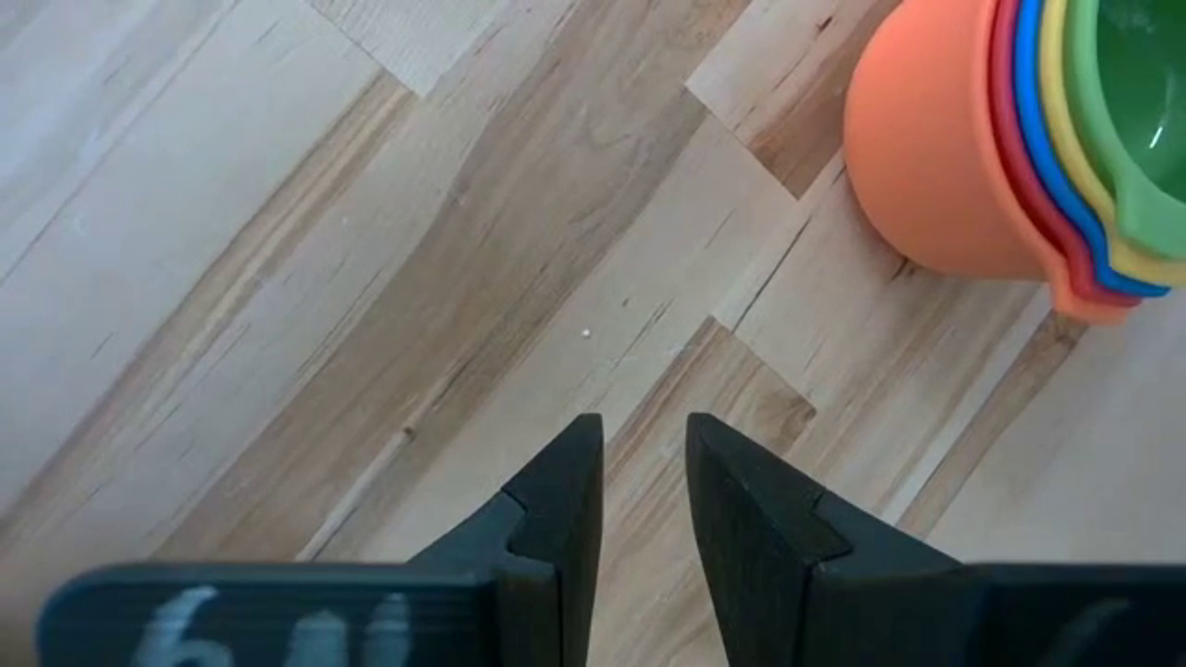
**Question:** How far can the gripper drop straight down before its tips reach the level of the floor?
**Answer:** 4.7 cm

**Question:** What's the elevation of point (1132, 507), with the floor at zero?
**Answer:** 0.0 cm

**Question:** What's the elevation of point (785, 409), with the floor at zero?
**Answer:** 0.0 cm

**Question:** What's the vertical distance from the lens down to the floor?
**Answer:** 14.9 cm

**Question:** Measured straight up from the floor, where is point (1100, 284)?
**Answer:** 5.7 cm

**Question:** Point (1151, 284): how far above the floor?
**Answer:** 6.1 cm

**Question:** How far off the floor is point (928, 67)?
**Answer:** 3.8 cm

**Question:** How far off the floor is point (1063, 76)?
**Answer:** 6.1 cm

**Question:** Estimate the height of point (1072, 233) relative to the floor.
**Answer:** 5.7 cm

